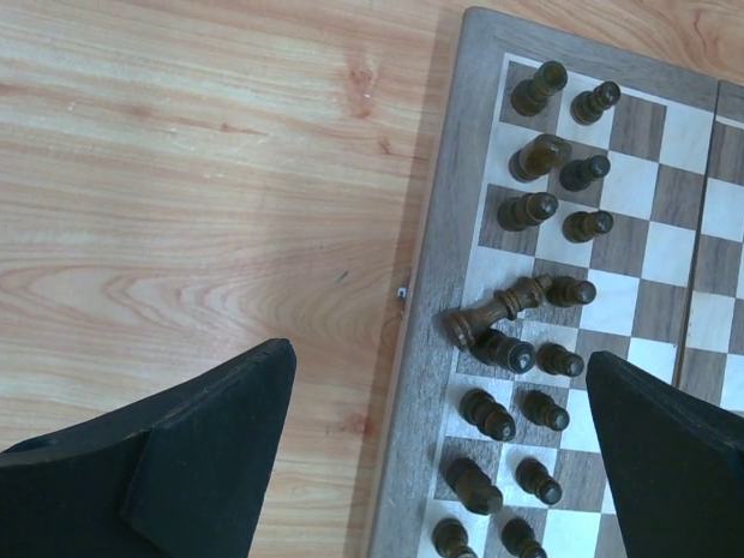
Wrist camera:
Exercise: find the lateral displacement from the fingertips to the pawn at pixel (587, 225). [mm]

67 mm right

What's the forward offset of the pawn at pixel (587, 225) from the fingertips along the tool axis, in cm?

9.6 cm

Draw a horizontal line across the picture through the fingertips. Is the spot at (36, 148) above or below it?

above

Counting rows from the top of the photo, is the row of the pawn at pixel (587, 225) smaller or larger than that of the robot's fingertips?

smaller

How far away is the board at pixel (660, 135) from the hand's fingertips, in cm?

19.4 cm

